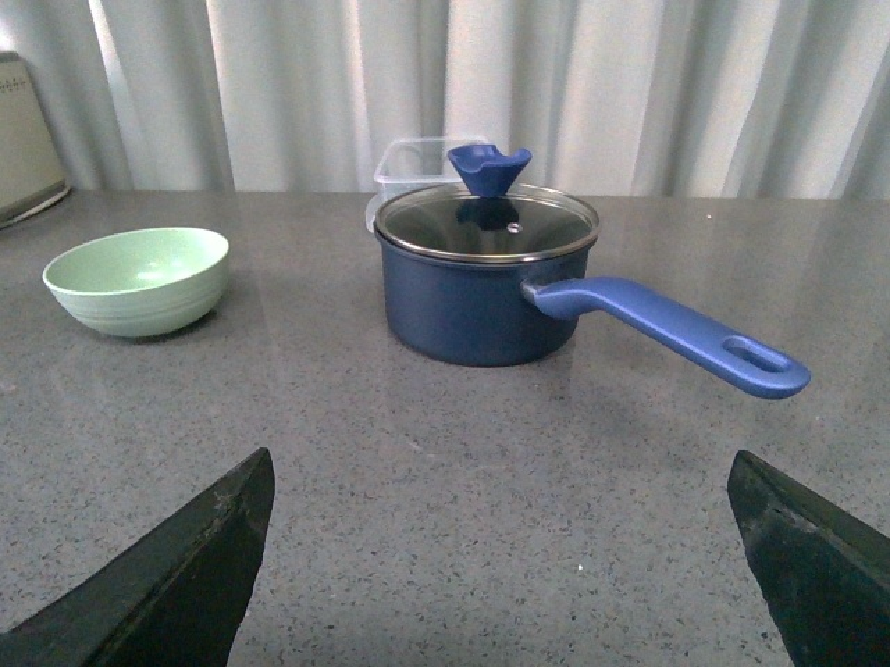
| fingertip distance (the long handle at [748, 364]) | 17.9cm |
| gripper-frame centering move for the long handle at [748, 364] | 12.0cm right, then 5.6cm down |
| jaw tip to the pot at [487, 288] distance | 26.8cm |
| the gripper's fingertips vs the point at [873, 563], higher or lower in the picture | higher |
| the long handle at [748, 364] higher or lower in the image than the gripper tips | higher |
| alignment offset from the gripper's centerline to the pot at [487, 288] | 1.8cm right, then 8.2cm down |
